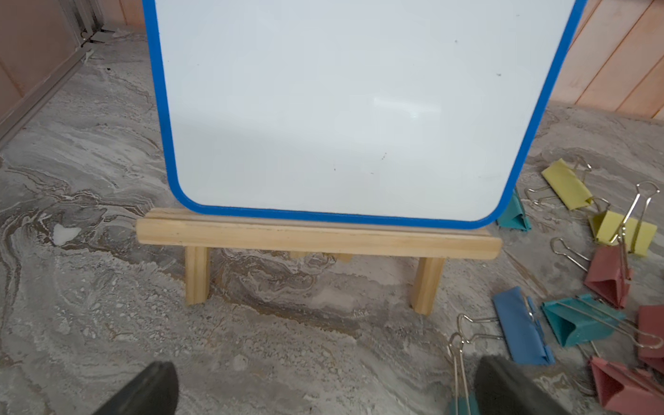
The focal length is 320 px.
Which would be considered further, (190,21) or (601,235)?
(601,235)

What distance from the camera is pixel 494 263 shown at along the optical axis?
29.9cm

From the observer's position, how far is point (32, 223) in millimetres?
256

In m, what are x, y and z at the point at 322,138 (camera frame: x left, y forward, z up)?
(0.006, 0.175, 0.036)

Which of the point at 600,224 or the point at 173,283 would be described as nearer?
the point at 173,283

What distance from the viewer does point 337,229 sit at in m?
0.189

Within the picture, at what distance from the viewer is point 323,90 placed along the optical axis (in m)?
0.163

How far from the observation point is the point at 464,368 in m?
0.245

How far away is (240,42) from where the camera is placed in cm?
14.9

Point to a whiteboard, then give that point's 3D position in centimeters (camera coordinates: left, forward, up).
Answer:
(348, 46), at (-0.8, 15.4, 7.5)

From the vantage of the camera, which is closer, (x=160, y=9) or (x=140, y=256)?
(x=160, y=9)

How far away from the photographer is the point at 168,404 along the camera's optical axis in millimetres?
96

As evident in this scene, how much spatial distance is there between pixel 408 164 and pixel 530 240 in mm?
207

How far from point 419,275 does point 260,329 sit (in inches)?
4.89

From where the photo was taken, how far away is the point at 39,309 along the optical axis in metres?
0.223

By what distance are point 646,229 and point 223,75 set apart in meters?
0.411

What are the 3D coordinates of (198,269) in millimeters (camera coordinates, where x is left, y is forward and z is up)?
(92, 219, -39)

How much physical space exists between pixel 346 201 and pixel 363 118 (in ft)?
0.159
